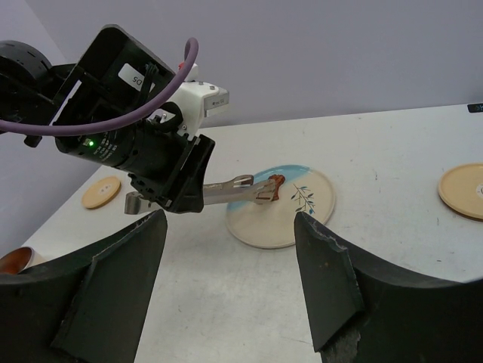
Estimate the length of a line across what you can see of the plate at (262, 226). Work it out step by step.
True span ≈ 20.8 cm
Edges: (235, 236), (324, 175)
Span in pixels = sqrt((324 - 235)^2 + (236 - 175)^2) = 108 px
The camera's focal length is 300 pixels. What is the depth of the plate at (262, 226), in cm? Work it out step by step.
Depth = focal length * true span / span in pixels = 300 * 20.8 / 108 = 57.8 cm
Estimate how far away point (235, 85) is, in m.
0.783
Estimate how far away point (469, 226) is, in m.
0.412
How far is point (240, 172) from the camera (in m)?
0.685
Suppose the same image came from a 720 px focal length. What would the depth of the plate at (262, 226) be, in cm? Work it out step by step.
Depth = focal length * true span / span in pixels = 720 * 20.8 / 108 = 138.7 cm
